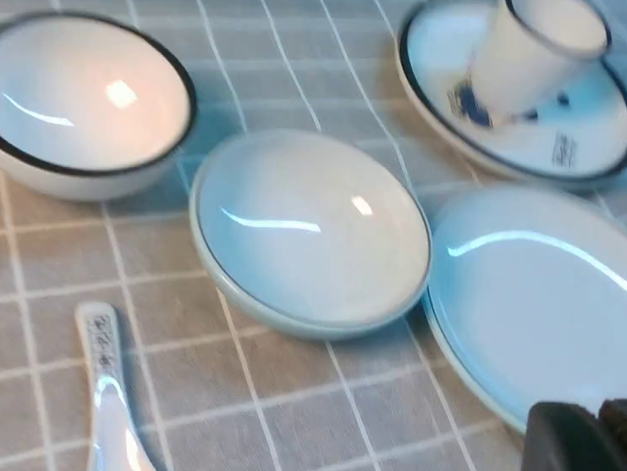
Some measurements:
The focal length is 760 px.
farther target (point (x=341, y=240), point (x=52, y=372)): Point (x=341, y=240).
point (x=511, y=2) observed depth: 498 mm.
measured distance point (x=52, y=372) to point (x=479, y=298): 235 mm.
farthest of point (x=473, y=36) and point (x=515, y=374): Point (x=473, y=36).
point (x=513, y=461) distance from lens: 391 mm.
camera range to point (x=479, y=298): 438 mm.
